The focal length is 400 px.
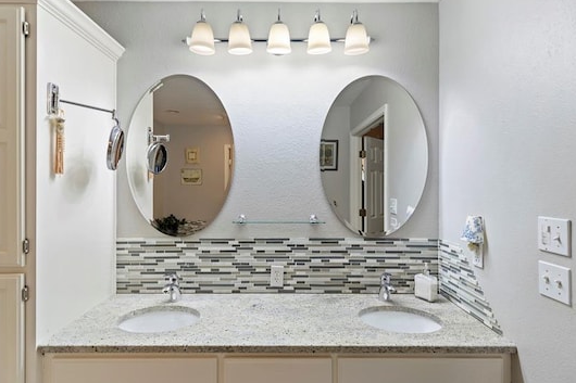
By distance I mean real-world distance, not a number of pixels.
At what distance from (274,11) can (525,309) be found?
1743 mm

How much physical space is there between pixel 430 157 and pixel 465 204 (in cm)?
37

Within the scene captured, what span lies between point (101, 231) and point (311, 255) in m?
1.05

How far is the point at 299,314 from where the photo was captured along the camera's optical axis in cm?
179

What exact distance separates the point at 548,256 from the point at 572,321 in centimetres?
19

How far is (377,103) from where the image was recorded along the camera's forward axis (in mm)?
2084

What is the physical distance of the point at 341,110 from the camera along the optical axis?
2.08 m

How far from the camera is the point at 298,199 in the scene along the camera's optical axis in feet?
6.88

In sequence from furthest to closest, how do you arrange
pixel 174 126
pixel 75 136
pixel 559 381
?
pixel 174 126, pixel 75 136, pixel 559 381

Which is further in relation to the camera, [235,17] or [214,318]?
[235,17]

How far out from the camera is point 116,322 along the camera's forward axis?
1.66m

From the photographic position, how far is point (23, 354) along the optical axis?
139cm

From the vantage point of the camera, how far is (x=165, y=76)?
80.5 inches

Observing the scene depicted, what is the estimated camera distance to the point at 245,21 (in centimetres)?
206

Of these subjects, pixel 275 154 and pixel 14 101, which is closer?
pixel 14 101

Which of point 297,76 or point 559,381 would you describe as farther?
point 297,76

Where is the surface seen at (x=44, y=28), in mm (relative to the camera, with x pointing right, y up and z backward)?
(-887, 592, -1407)

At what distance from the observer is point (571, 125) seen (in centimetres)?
116

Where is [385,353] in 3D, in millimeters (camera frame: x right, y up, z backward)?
(355, -593, -1485)

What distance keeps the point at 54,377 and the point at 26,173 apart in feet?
2.46

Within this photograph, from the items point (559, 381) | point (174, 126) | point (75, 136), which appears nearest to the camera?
point (559, 381)

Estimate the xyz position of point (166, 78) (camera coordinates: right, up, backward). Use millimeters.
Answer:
(-633, 590, -2047)

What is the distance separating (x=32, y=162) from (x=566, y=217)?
174cm
